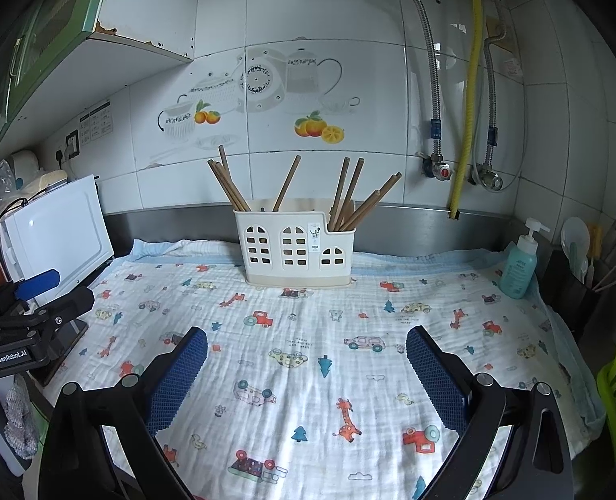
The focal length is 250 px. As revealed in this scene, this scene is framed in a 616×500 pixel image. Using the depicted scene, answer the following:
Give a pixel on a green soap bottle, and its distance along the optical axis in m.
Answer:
(518, 264), 0.349 m

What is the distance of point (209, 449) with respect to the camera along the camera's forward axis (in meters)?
0.174

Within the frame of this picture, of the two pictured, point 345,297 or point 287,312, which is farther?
point 345,297

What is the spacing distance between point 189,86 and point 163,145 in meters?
0.157

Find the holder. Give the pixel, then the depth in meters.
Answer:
(292, 243), 0.393 meters

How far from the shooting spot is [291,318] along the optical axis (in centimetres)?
36.2

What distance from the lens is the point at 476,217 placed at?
471mm

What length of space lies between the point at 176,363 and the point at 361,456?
214 millimetres

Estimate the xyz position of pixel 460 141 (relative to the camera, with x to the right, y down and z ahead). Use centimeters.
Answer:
(33.0, -23.9, 42.6)

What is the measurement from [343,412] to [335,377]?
49mm

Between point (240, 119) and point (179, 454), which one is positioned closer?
point (179, 454)

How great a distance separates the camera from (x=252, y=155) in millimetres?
489

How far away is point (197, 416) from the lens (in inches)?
8.21

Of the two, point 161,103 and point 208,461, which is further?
point 161,103

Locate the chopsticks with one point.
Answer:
[354, 179]

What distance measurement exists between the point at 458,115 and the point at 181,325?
66.3 cm

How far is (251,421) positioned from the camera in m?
0.212

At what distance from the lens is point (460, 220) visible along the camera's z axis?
47.9 centimetres

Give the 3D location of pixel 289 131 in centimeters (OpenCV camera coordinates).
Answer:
(-3.7, -24.2, 46.2)

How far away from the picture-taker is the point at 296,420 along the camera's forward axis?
0.702 feet
